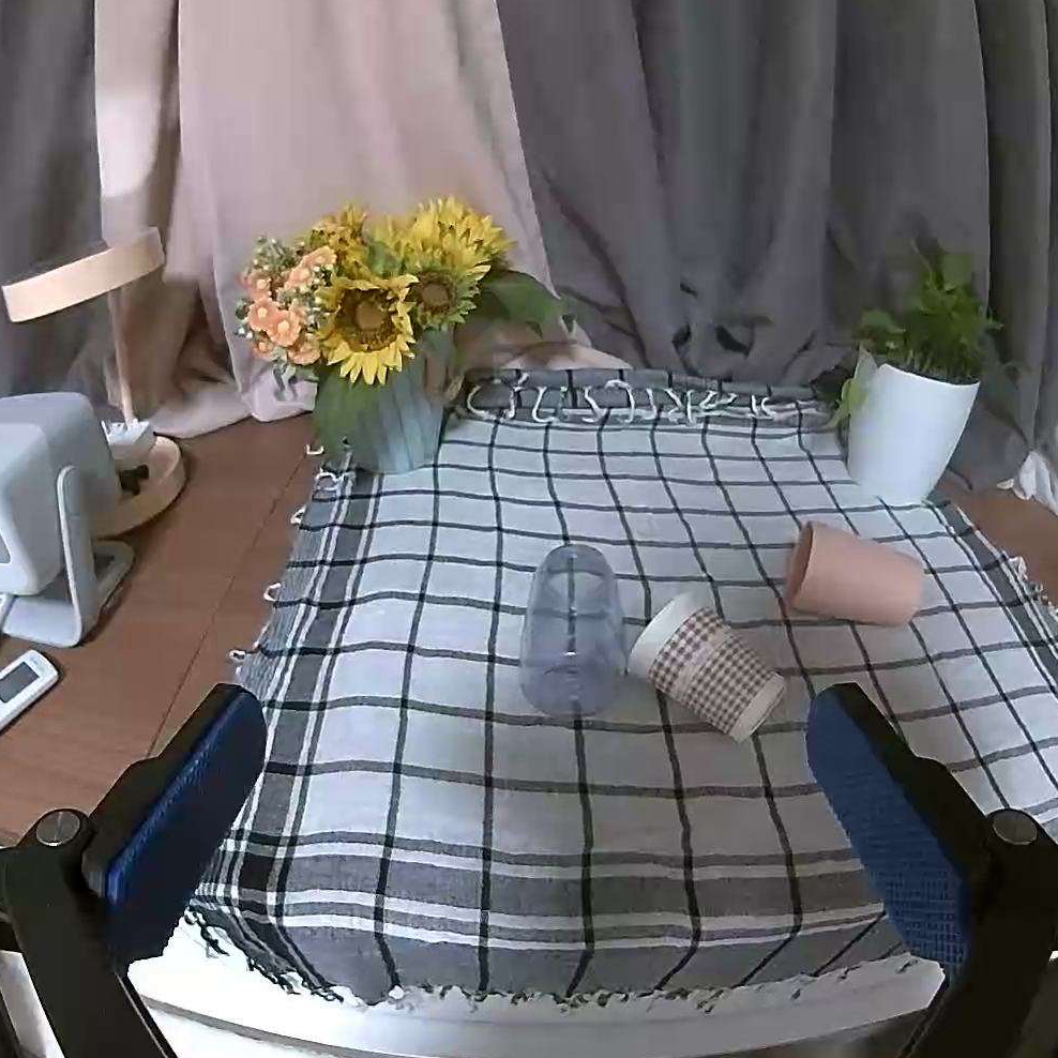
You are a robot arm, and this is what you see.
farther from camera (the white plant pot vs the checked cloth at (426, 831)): white plant pot
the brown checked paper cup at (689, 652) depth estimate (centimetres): 41.0
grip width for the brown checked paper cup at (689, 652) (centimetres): 5.8
